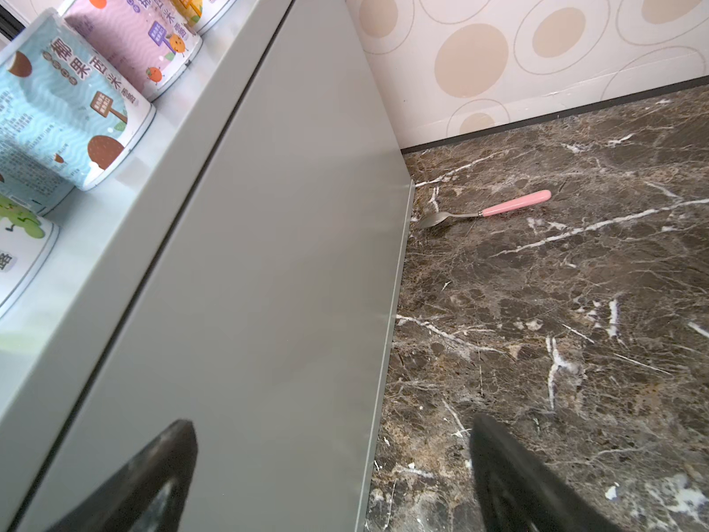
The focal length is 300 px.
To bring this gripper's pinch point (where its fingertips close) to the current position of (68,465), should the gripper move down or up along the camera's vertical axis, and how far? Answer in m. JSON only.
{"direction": "down", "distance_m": 0.023}

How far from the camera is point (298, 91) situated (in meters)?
0.24

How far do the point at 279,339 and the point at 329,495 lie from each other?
0.16 m

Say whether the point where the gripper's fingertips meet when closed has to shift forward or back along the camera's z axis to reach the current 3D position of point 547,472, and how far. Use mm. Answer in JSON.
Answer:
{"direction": "back", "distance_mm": 21}

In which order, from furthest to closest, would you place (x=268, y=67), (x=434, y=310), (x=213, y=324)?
(x=434, y=310) → (x=268, y=67) → (x=213, y=324)

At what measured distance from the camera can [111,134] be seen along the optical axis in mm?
168

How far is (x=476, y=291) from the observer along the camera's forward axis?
409 mm

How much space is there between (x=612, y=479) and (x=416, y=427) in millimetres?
173

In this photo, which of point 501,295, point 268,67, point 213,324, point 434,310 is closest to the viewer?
point 213,324

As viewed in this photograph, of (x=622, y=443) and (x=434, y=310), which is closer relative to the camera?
(x=622, y=443)

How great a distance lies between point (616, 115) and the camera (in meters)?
0.44

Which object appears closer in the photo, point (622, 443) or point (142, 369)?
point (142, 369)

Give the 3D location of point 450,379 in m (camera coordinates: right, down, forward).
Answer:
(0.114, 0.129, 0.371)

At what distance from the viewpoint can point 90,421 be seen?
0.376ft

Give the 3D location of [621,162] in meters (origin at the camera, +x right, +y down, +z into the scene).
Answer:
(0.340, -0.124, 0.409)

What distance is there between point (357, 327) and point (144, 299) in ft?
0.77

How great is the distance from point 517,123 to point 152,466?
604 mm

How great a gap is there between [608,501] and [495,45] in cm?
52.7

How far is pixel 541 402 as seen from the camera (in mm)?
327

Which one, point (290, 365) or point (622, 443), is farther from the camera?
point (622, 443)

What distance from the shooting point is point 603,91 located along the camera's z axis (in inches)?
18.70

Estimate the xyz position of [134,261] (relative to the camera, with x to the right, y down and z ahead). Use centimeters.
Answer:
(-10.2, -0.2, 13.0)

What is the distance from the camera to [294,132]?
0.778ft

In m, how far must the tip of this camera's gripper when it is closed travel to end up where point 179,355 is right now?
0.10

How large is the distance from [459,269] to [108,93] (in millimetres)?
409

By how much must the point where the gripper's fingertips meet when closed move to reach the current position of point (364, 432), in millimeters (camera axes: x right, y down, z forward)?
(18, 130, 252)

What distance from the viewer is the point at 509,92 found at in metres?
0.51
